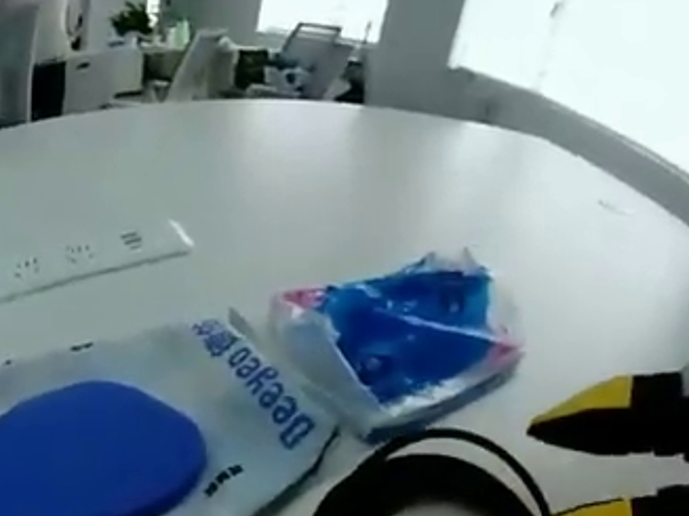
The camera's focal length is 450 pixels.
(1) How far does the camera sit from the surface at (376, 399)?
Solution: 20.6 cm
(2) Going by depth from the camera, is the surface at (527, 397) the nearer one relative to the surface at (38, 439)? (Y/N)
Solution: N
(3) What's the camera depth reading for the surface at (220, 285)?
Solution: 28.3 cm
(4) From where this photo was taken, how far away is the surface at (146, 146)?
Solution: 51.7 cm
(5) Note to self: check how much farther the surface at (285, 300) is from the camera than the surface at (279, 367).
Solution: 4.4 cm
